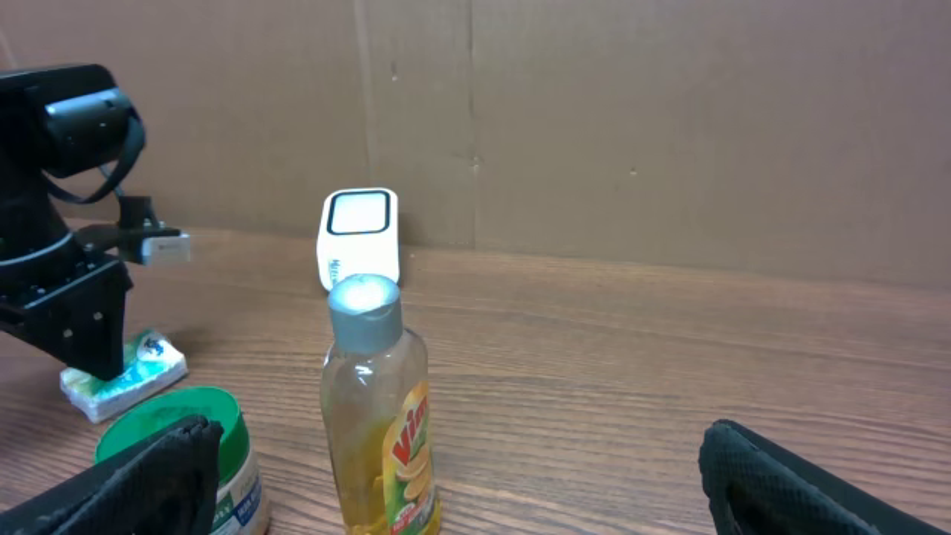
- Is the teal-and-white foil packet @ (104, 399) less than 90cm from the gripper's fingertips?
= Yep.
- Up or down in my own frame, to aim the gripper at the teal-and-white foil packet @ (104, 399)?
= down
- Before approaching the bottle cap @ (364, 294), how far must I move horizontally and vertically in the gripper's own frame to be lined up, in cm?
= left 4.6, down 2.6
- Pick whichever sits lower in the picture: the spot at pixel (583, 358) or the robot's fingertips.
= The robot's fingertips.
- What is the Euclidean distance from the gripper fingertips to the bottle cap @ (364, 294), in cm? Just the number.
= 12.2
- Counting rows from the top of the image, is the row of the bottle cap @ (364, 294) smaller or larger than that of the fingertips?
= Smaller.
